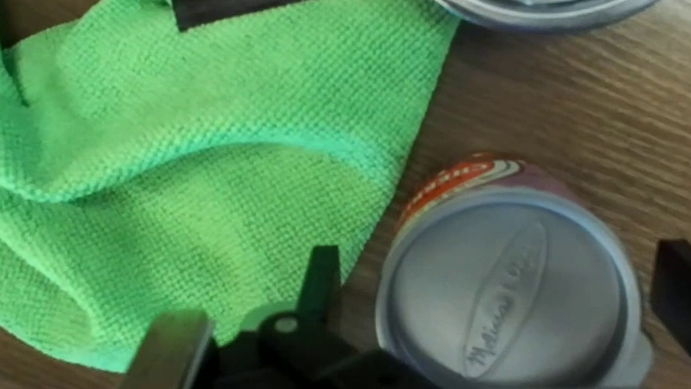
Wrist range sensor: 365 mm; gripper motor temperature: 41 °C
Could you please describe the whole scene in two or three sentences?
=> A bright green textured cloth lies rumpled on the left side of a brown wood-grain surface. To the right is a round container with a grey plastic lid and a red and purple side, and part of another round, silvery object shows at the top edge. Dark parts of what appears to be a gripper are visible along the bottom and right edges.
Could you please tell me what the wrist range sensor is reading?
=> The wrist range sensor is reading 365 mm.
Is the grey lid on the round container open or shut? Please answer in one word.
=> Shut
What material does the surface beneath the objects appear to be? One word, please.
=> Wood
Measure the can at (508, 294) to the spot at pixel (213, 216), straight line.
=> 97mm
